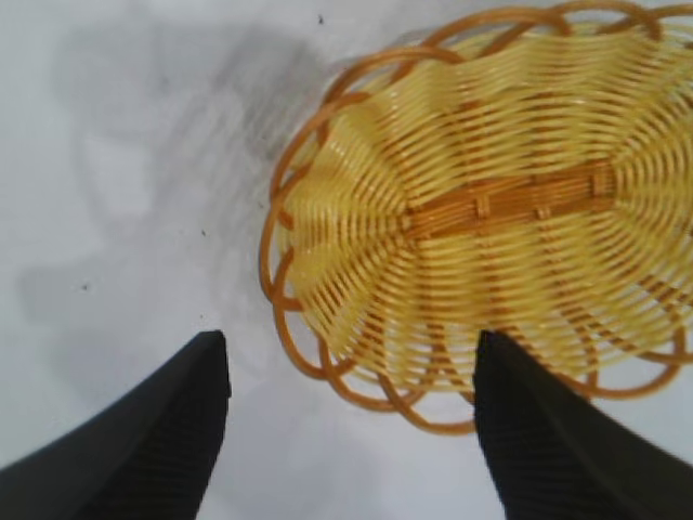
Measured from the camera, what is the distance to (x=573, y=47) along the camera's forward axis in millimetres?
177

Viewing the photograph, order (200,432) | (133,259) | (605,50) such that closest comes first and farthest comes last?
(200,432), (605,50), (133,259)

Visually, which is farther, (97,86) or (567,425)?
(97,86)

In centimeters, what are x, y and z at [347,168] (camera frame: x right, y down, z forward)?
(-0.2, -2.5, 17.9)

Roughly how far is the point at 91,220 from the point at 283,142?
0.073m

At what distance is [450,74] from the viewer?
17.0cm

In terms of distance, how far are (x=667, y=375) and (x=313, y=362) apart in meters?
0.151

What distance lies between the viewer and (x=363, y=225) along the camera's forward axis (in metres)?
0.187

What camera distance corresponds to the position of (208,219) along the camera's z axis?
0.669ft

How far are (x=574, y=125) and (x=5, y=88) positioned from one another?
186 millimetres

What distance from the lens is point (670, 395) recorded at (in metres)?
0.250

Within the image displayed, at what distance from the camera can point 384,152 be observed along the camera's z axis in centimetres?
17.9

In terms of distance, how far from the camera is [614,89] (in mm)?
187

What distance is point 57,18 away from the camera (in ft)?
0.592

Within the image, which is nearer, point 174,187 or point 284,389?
point 174,187

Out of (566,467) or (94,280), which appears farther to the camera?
(94,280)

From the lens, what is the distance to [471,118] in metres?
0.179

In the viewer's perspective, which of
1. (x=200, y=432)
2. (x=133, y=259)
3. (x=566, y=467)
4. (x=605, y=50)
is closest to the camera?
(x=566, y=467)

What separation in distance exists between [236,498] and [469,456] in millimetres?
101

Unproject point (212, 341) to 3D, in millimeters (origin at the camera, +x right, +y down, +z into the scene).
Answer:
(-28, 19, 112)

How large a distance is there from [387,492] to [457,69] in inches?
7.06

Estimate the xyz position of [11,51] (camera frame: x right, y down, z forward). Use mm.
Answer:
(-110, -62, 181)

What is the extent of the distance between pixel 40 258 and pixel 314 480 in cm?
14.0
